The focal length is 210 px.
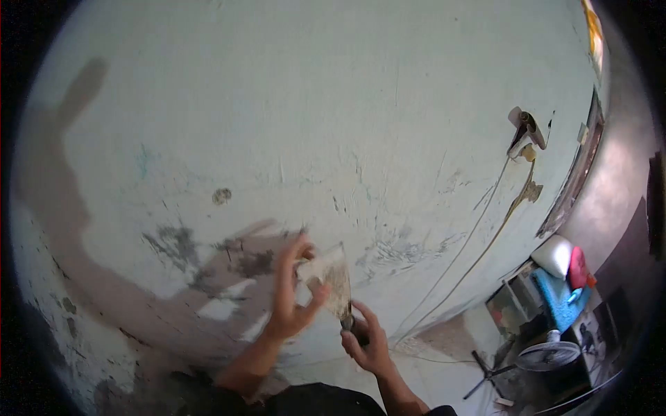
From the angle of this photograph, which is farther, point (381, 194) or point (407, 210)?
point (407, 210)

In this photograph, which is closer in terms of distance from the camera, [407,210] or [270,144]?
[270,144]

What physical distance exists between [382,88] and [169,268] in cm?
44.9

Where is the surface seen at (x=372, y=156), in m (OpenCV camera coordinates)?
(0.043, -0.062, 0.261)

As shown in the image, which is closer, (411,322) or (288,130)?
(288,130)

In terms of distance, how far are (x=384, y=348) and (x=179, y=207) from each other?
390 millimetres

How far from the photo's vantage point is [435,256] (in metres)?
0.479

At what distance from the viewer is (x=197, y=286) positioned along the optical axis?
1.125 feet

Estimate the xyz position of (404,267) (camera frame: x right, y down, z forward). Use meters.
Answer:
(0.155, 0.142, 0.466)

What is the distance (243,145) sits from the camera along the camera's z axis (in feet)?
0.689

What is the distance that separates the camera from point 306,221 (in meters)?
0.302

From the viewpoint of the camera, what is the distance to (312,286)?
270mm

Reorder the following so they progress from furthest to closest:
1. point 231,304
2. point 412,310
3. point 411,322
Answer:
point 411,322 → point 412,310 → point 231,304

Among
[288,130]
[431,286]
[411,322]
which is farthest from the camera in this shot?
[411,322]

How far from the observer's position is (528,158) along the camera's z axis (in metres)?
0.299

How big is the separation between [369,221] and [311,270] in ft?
0.405

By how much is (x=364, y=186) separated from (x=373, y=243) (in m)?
0.131

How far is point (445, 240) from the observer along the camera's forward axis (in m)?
0.444

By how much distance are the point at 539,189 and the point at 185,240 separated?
95.9 centimetres

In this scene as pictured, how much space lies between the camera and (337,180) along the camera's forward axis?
10.71 inches

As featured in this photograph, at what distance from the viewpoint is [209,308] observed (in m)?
0.401

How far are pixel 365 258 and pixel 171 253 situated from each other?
0.360 m

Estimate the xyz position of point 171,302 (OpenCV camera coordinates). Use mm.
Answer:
(-399, 231, 357)
